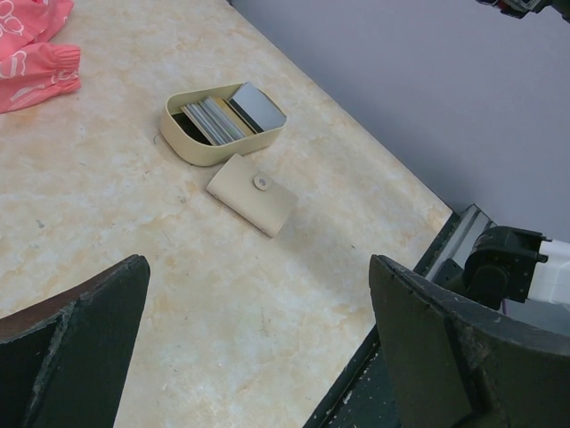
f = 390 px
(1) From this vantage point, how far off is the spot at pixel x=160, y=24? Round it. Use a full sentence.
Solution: The camera's distance to the spot at pixel x=160, y=24 comes out to 66 cm.
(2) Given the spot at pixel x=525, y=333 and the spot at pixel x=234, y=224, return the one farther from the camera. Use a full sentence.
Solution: Of the spot at pixel x=525, y=333 and the spot at pixel x=234, y=224, the more distant from the viewpoint is the spot at pixel x=234, y=224.
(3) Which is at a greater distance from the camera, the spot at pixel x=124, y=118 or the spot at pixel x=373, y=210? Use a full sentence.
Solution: Of the spot at pixel x=124, y=118 and the spot at pixel x=373, y=210, the more distant from the viewpoint is the spot at pixel x=373, y=210.
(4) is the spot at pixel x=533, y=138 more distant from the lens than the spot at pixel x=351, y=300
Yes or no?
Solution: yes
